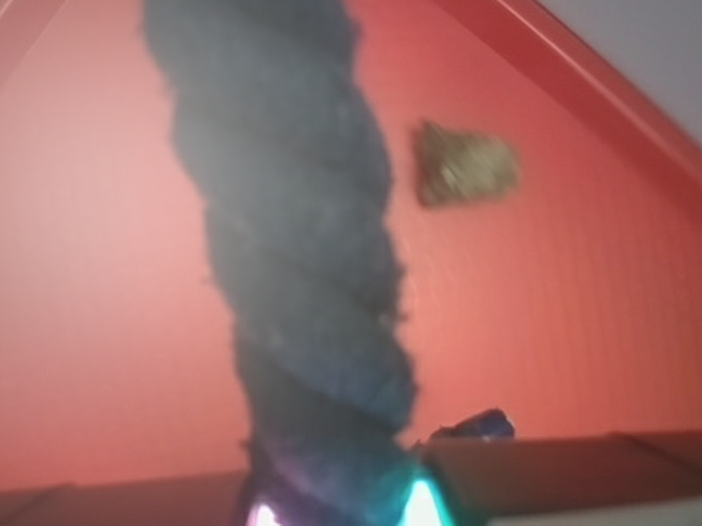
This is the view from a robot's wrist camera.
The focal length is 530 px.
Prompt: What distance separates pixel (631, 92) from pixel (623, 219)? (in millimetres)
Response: 53

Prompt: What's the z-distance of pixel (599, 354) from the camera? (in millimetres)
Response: 229

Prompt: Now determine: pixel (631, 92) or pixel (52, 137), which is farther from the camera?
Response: pixel (631, 92)

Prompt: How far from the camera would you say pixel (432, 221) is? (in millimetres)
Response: 214

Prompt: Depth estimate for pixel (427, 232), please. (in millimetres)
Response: 214

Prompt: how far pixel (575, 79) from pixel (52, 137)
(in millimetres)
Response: 203

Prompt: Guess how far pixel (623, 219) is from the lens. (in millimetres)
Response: 229

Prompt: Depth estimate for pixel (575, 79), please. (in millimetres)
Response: 216

